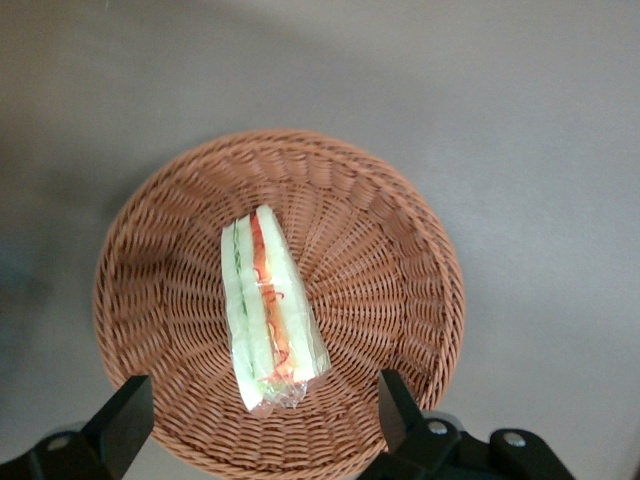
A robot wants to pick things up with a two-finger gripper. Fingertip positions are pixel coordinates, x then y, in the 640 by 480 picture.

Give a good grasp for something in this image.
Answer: [[225, 367], [337, 355]]

